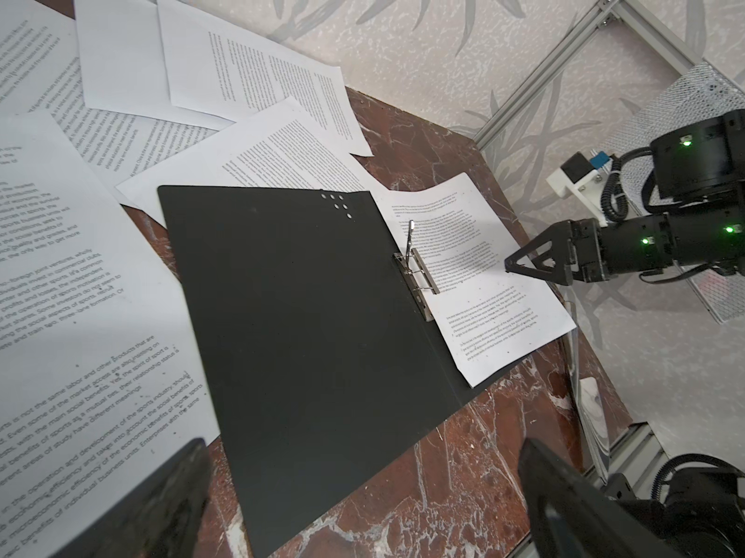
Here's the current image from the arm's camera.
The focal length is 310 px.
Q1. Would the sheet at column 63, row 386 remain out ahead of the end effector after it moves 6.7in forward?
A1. no

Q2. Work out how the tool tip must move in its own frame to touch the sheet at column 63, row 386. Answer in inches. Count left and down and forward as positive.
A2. 7.6, 2.4, 3.6

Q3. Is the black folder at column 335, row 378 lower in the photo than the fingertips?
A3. no

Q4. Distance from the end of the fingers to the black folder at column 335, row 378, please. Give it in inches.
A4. 8.6

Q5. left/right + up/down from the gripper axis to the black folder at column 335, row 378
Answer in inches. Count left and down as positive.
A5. 1.0, 5.2

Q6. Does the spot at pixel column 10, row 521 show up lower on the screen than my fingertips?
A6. yes

